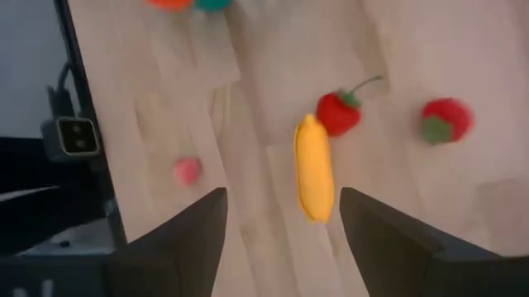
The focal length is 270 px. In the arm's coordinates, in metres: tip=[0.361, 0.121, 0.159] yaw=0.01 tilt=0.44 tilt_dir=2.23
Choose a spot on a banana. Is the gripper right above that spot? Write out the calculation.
Banana: at (313, 169)
Spot straight below the gripper: (314, 169)
Gap right in the image ≈ 0.000 m
Gap up in the image ≈ -0.001 m
Image right, in the arm's axes = (cos(yaw), sin(yaw)) = (cos(0.01), sin(0.01)) = (1.000, 0.010)
Image up, in the arm's axes = (-sin(yaw), cos(yaw)) = (-0.010, 1.000)
Move = gap right × image right + gap up × image up = 0.000 × (1.000, 0.010) + (-0.001) × (-0.010, 1.000) = (0.000, -0.001) m
Goal = tip + move = (0.361, 0.121) + (0.000, -0.001) = (0.361, 0.120) m
Length of the move = √(0.000² + (-0.001)²) = 0.001 m
Lined up (within 0.02 m)? 0.001 < 0.02, so yes
